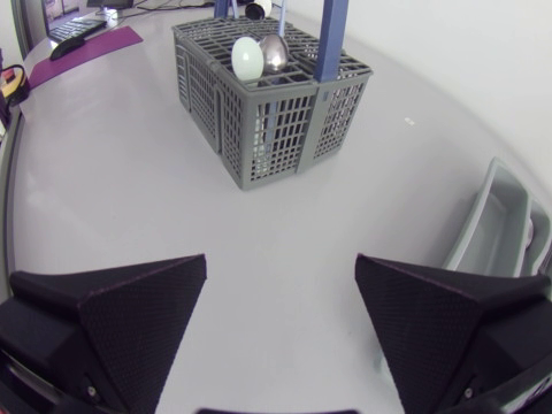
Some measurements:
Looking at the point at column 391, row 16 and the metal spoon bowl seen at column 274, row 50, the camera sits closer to the metal spoon bowl seen at column 274, row 50.
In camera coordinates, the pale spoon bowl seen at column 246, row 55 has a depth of 164 millimeters.
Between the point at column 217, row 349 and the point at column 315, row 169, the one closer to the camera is the point at column 217, row 349.
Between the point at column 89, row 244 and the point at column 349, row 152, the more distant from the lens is the point at column 349, row 152.
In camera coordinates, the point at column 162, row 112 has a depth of 337 millimeters.
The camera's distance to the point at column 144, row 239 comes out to 225 millimeters.
